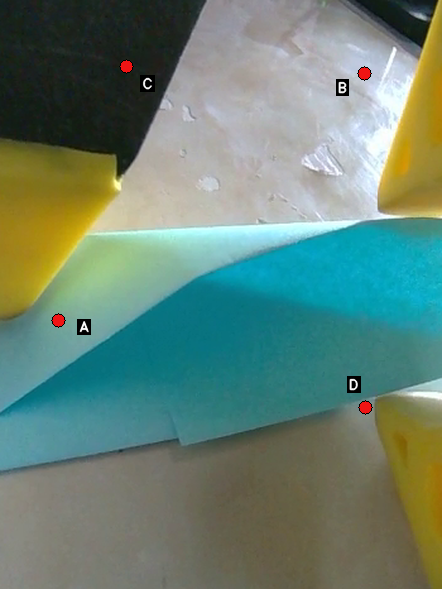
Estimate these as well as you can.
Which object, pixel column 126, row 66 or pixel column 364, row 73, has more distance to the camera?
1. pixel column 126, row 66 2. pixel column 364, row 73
2
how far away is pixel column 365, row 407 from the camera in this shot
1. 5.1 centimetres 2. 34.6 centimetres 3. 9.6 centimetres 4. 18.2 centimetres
3
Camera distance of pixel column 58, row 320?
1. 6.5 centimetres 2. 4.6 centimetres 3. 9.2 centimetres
3
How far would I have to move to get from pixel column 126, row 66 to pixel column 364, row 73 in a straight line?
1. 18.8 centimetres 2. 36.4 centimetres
1
